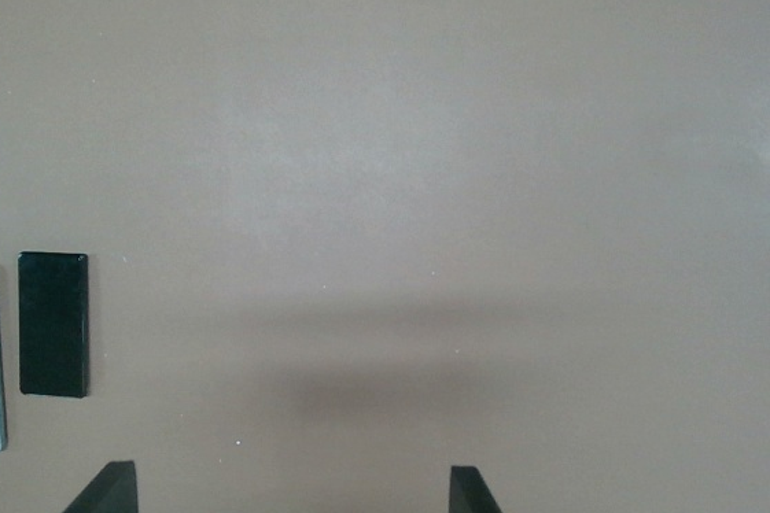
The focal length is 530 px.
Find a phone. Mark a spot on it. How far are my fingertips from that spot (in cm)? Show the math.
Where the fingertips would meet: at (299, 477), depth ≈ 16.4 cm
Phone: at (55, 323), depth ≈ 56.5 cm
Ahead = object depth − fingertip depth = 56.5 − 16.4 = 40.1 cm
Right of the fingertips ≈ -28.7 cm
Down from the fingertips ≈ -1.9 cm
Distance = √(ahead² + right² + down²) = √(40.1² + (-28.7)² + (-1.9)²) = 49.3 cm
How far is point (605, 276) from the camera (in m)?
0.550
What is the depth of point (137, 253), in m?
0.562
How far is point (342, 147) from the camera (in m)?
0.543
